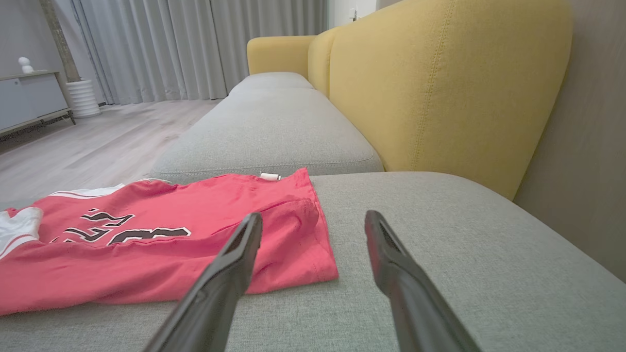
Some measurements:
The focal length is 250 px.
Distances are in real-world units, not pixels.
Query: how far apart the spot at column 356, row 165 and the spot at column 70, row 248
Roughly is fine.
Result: Around 0.49m
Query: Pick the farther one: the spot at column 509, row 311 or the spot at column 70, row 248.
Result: The spot at column 70, row 248
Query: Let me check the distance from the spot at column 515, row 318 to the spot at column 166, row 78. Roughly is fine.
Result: Around 3.93m
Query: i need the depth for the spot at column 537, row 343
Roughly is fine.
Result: Around 0.16m
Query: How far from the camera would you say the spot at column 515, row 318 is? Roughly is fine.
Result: Around 0.18m
